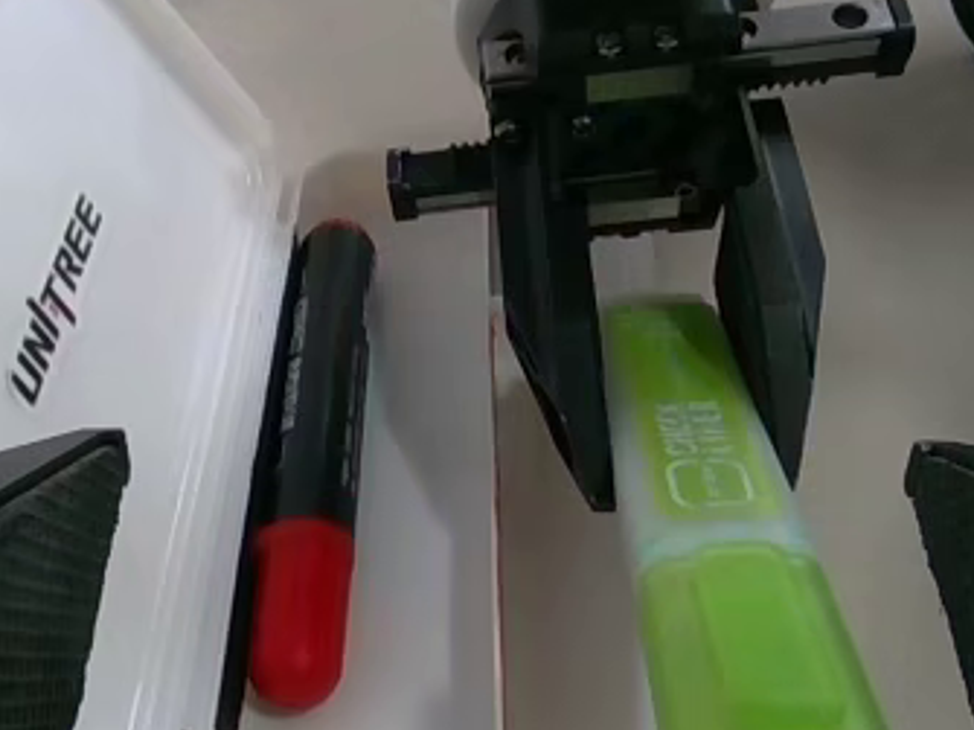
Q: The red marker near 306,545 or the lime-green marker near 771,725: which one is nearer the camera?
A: the lime-green marker
